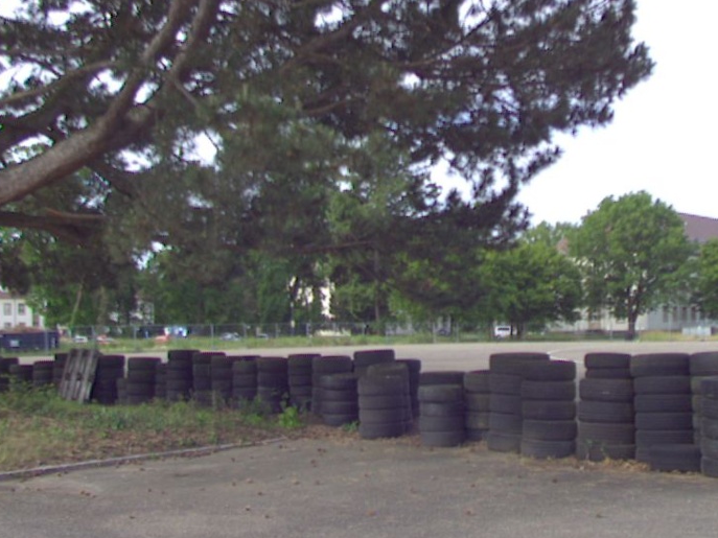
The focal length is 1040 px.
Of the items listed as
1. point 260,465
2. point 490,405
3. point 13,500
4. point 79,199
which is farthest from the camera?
point 79,199

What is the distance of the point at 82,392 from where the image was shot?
21.3 m

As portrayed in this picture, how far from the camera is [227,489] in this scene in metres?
9.96

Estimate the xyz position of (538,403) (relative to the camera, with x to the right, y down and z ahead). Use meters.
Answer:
(2.05, 1.48, 11.68)

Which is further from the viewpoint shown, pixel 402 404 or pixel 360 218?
pixel 360 218

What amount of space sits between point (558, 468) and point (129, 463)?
4.86 m

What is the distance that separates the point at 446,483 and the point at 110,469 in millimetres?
4134

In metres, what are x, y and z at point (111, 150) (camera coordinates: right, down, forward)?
(-3.22, -1.50, 13.98)

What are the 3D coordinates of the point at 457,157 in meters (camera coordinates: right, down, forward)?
(1.47, -1.61, 15.46)

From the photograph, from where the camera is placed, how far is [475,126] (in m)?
14.1

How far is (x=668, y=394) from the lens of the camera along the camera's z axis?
10735 millimetres

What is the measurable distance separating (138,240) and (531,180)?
18.3 feet

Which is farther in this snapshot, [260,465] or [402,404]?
[402,404]

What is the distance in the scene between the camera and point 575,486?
9375 millimetres

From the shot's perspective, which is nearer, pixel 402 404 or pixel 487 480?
pixel 487 480

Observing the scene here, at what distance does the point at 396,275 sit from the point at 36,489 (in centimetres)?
702

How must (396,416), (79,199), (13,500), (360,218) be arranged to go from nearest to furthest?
(13,500) → (396,416) → (360,218) → (79,199)

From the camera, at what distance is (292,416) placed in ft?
57.7

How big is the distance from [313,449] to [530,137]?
491 centimetres

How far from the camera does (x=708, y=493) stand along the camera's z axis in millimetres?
8720

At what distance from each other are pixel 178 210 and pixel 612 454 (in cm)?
528

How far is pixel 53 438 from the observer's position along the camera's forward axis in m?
12.5

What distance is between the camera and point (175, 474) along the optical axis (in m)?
11.2
